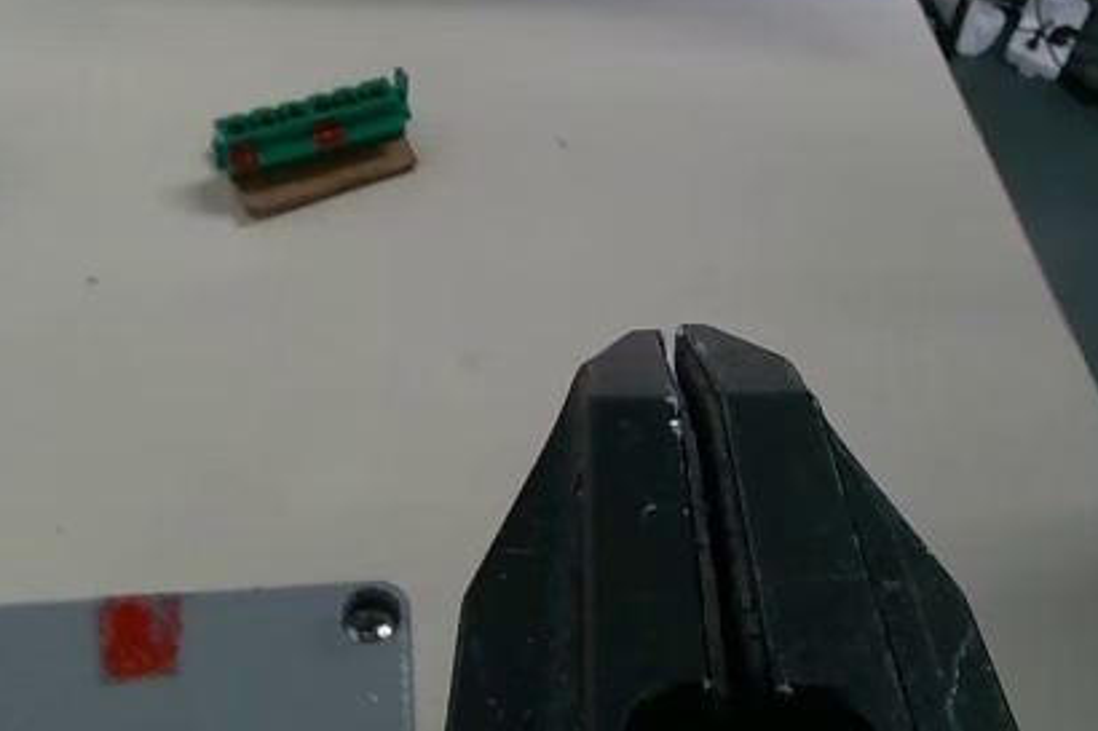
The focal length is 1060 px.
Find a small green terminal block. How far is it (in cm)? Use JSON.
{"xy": [263, 140], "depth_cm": 23.5}
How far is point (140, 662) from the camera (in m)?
0.12
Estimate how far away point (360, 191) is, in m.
0.25
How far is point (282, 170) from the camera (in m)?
0.24
